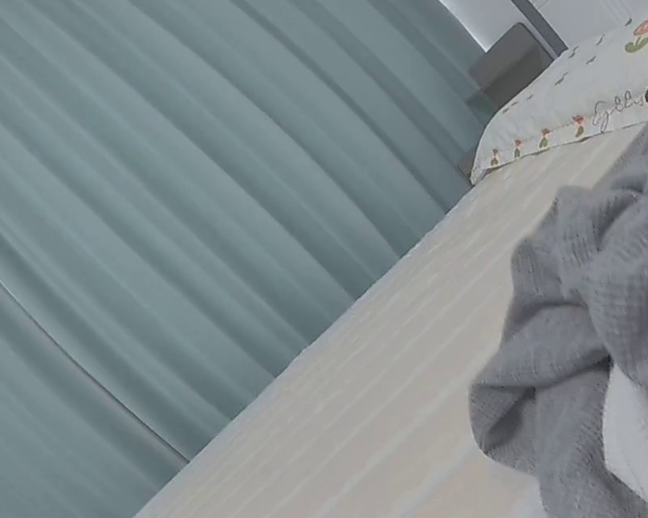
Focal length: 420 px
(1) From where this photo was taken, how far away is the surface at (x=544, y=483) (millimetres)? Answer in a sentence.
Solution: Seen from the camera, the surface at (x=544, y=483) lies at a depth of 146 millimetres.
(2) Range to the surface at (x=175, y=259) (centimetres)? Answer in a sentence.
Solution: The surface at (x=175, y=259) appears at a camera distance of 128.4 centimetres.
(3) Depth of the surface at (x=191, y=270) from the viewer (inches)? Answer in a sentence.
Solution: Relative to the camera, the surface at (x=191, y=270) sits at a depth of 50.6 inches.
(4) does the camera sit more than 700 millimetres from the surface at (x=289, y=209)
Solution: Yes
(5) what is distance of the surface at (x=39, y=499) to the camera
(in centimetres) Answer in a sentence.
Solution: Measured from the camera, the surface at (x=39, y=499) is 123.5 centimetres away.
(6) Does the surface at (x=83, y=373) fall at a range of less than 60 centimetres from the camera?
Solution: No
